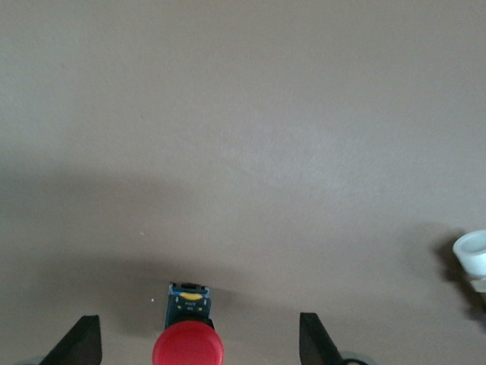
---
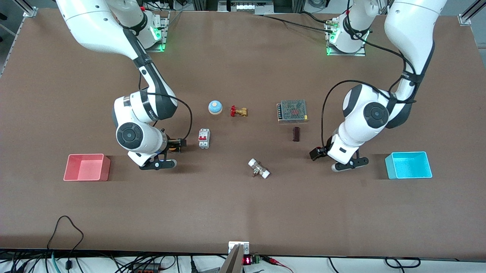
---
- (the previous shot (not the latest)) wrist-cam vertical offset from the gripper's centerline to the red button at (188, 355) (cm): 2.3 down
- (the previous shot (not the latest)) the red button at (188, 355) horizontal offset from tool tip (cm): 0.8 to the left
